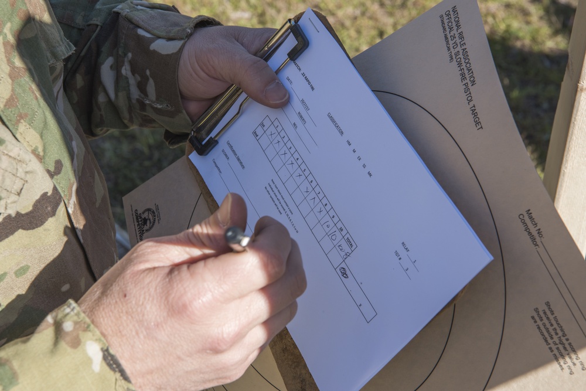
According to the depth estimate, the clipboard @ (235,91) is 464 mm from the camera.
